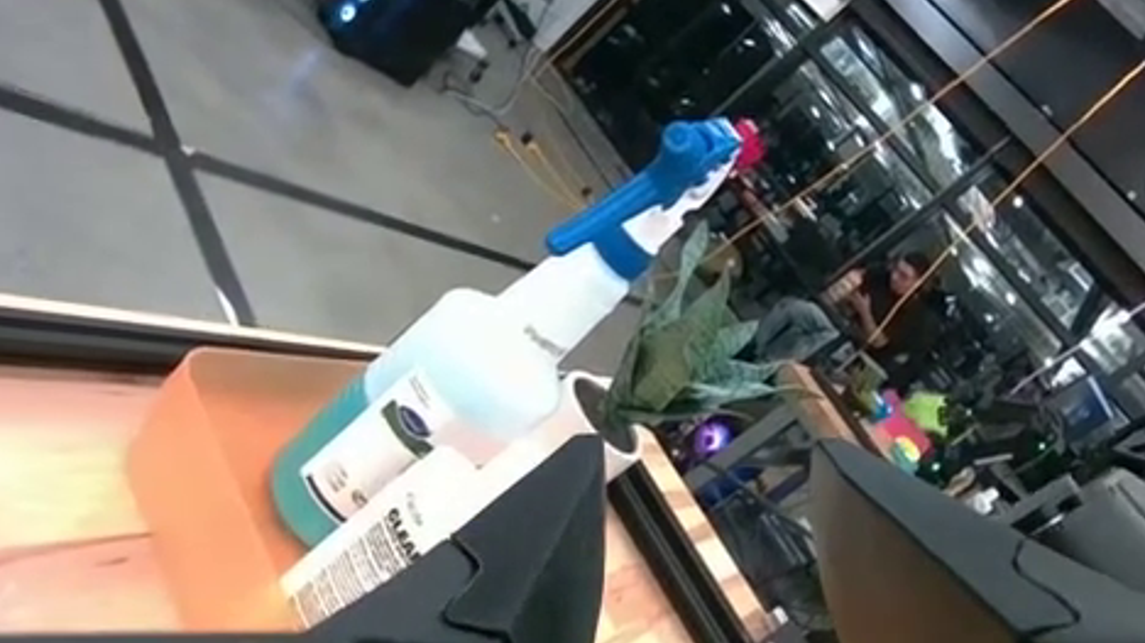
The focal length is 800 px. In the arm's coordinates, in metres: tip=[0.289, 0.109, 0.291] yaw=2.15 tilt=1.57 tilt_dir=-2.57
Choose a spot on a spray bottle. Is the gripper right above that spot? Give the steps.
Spray bottle: at (500, 350)
Going straight down, the gripper lands: below the picture
Gap right in the picture ≈ 0.011 m
Gap up in the picture ≈ 0.276 m
Picture right, in the arm's axes = (cos(yaw), sin(yaw)) = (cos(2.15), sin(2.15)) = (-0.547, 0.837)
Picture up, in the arm's axes = (-sin(yaw), cos(yaw)) = (-0.837, -0.547)
Move = gap right * picture right + gap up * picture up = 0.011 * (-0.547, 0.837) + 0.276 * (-0.837, -0.547) = (-0.237, -0.142) m
Target = tip + move = (0.289, 0.109) + (-0.237, -0.142) = (0.052, -0.033) m
Length of the move = sqrt((-0.237)^2 + (-0.142)^2) = 0.276 m
Lined up (within 0.02 m)? 0.276 >= 0.02, so no
